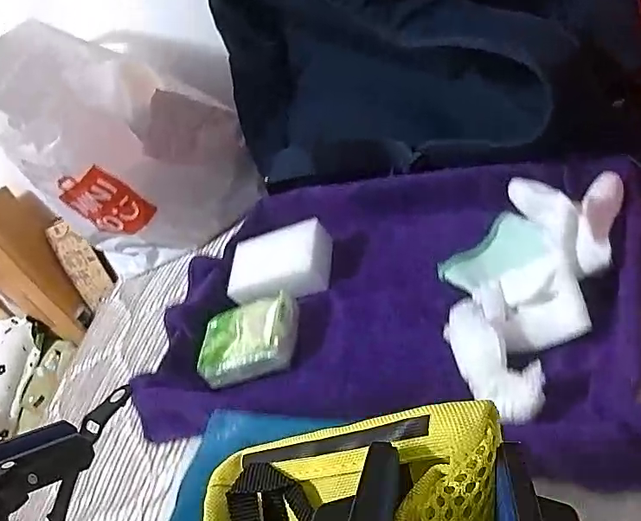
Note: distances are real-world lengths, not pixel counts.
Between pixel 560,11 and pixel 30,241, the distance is 99.1 cm.
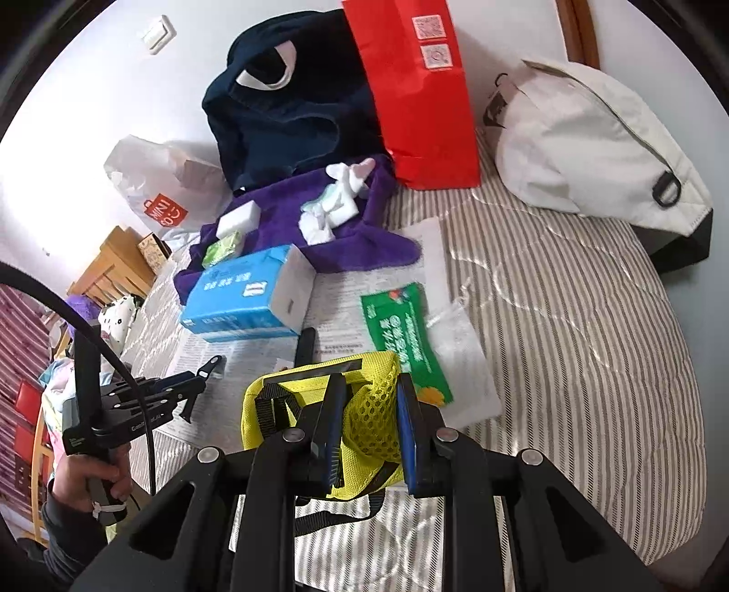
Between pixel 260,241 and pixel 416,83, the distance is 32.3 cm.
